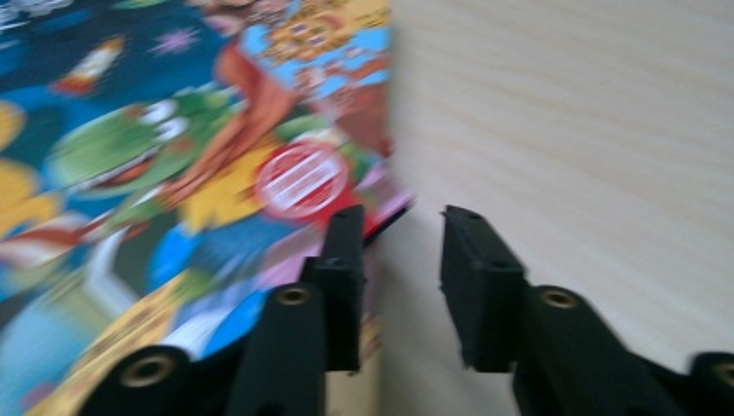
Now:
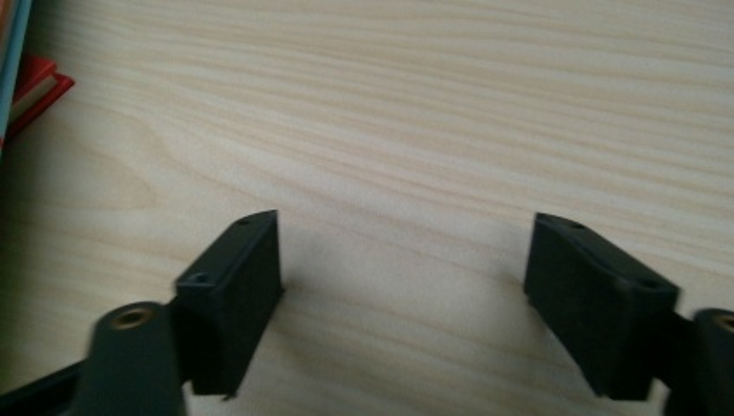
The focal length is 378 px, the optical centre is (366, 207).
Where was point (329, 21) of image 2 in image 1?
[597, 144]
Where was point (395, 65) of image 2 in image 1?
[657, 204]
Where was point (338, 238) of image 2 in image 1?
hidden
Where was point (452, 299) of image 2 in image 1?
out of view
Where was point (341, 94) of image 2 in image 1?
[606, 221]
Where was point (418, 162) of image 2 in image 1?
[673, 306]
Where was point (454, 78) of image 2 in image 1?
[715, 234]
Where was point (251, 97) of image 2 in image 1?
[529, 202]
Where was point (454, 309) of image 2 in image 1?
out of view
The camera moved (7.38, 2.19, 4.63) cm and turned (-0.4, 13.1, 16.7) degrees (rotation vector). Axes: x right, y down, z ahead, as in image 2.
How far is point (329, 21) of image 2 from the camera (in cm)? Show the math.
Same point in image 1: (597, 144)
Lens distortion: small
With the camera's turn undone = (597, 144) rotated by (0.4, -13.1, -16.7) degrees = (468, 101)
Parallax in x = 468 - 329 = 139 px
Pixels from centre = 468 - 366 = 102 px
Depth = (focal length * move right - pixels from centre * move ahead) / parallax = (378 * 7.38 - 102 * 4.63) / 139 = (2789.64 - 472.26) / 139 = 2317.38 / 139 = 16.7 cm
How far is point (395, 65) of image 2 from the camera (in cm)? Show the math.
Same point in image 1: (657, 204)
Lens distortion: small
With the camera's turn undone = (657, 204) rotated by (0.4, -13.1, -16.7) degrees = (528, 141)
Parallax in x = 528 - 395 = 133 px
Pixels from centre = 528 - 366 = 162 px
Depth = (focal length * move right - pixels from centre * move ahead) / parallax = (378 * 7.38 - 162 * 4.63) / 133 = (2789.64 - 750.06) / 133 = 2039.58 / 133 = 15.3 cm
